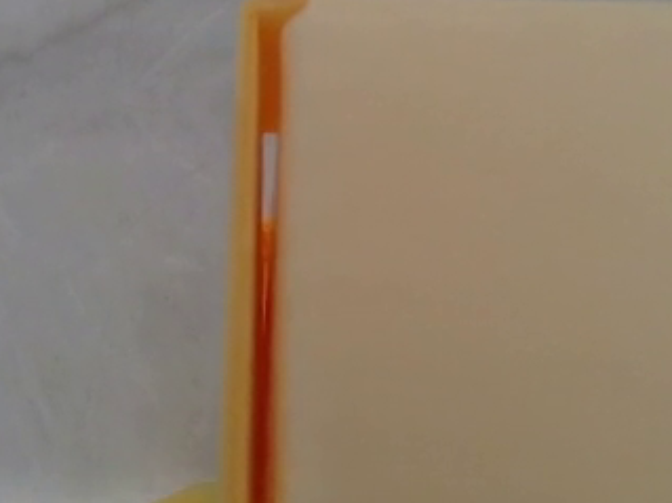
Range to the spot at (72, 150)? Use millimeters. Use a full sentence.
From the lens, the spot at (72, 150) is about 140 millimeters away.
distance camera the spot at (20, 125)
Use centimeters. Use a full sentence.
The distance between the lens and the spot at (20, 125) is 13.9 centimeters.
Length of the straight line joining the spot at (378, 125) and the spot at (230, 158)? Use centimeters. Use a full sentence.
Measured point to point, the spot at (378, 125) and the spot at (230, 158) are 8.3 centimeters apart.
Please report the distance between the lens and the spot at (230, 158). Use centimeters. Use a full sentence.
The range from the camera to the spot at (230, 158) is 13.9 centimeters.
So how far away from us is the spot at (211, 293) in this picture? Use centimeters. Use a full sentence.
From where the picture was taken, the spot at (211, 293) is about 14.1 centimeters away.
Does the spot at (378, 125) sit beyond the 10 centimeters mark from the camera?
No.
